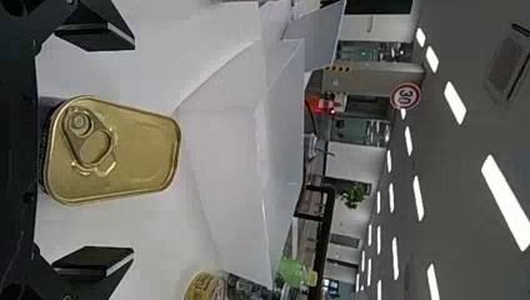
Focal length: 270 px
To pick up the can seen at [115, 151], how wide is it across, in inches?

It's about 2.1 in across.

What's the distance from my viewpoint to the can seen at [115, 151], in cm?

I'd estimate 15.8 cm.

